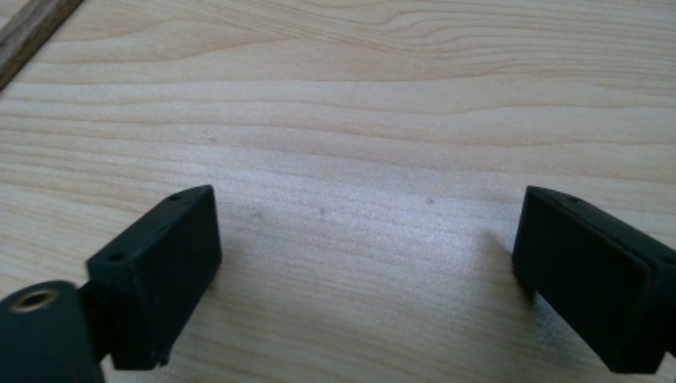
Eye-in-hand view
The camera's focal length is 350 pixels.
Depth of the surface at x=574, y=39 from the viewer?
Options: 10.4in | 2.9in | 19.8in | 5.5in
5.5in

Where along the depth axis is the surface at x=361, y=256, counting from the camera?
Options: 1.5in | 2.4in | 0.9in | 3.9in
3.9in

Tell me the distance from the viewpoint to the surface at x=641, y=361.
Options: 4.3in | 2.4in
2.4in

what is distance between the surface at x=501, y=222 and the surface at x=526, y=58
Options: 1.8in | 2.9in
2.9in

